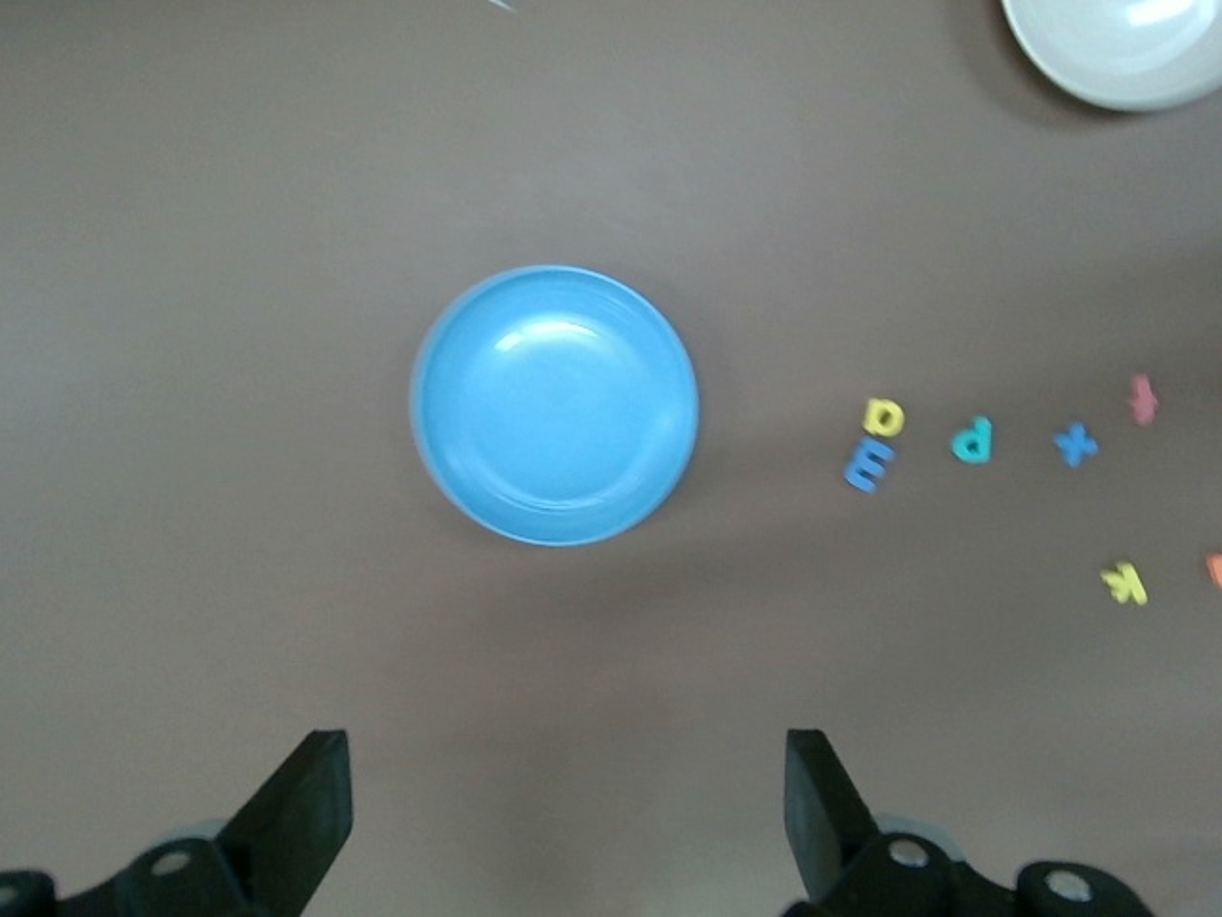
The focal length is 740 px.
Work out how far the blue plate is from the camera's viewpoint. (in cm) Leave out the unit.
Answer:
53.6
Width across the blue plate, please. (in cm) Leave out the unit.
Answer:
20.1
